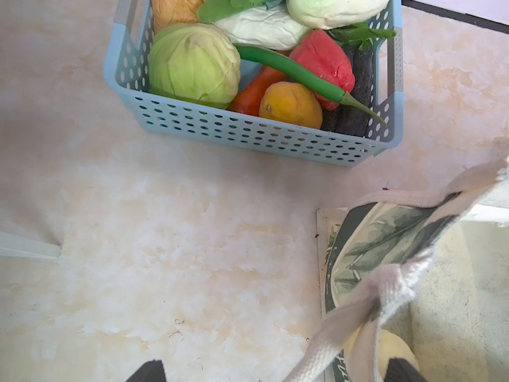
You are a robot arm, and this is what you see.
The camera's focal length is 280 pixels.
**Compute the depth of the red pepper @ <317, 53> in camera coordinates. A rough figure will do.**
The camera is 0.31 m from the red pepper @ <317, 53>.

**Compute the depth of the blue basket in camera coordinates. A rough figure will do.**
The camera is 0.29 m from the blue basket.

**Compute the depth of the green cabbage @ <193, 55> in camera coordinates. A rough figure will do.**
The camera is 0.27 m from the green cabbage @ <193, 55>.

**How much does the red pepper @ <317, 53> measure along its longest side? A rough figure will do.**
My estimate is 0.07 m.

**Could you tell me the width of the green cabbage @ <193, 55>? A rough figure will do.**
Just about 0.09 m.

